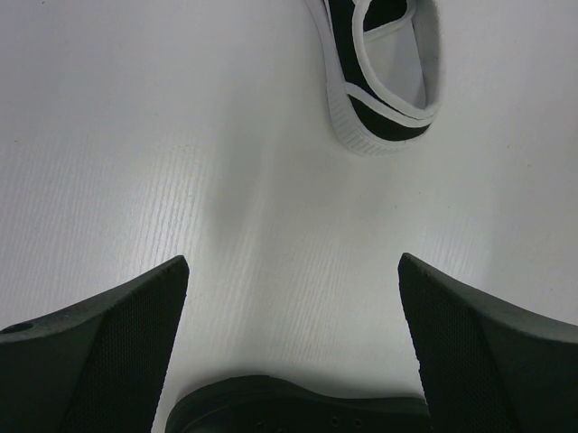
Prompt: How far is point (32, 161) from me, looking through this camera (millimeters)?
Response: It's 259 millimeters away.

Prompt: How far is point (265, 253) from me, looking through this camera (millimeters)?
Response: It's 297 millimeters away.

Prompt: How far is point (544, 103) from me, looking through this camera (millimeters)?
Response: It's 330 millimeters away.

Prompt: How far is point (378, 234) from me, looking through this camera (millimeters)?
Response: It's 314 millimeters away.

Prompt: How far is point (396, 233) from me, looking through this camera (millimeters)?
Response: It's 316 millimeters away.

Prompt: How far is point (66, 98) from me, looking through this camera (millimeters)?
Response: It's 259 millimeters away.

